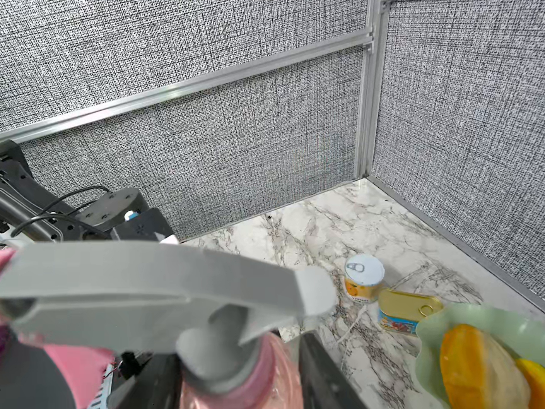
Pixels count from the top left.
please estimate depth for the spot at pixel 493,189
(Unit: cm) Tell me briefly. The spot at pixel 493,189 appears at a camera distance of 58.3cm.
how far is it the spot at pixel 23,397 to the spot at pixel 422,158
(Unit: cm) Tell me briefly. The straight-line distance between the spot at pixel 23,397 and the spot at pixel 422,158 is 102.5cm.
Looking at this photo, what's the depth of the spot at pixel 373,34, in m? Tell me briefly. The spot at pixel 373,34 appears at a camera distance of 0.707m.
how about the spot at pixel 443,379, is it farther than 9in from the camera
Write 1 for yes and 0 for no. 1
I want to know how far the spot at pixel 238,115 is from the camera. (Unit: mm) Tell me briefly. The distance between the lens and the spot at pixel 238,115 is 703mm.
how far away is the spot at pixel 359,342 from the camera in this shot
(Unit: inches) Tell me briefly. In this image, the depth of the spot at pixel 359,342 is roughly 19.9in.
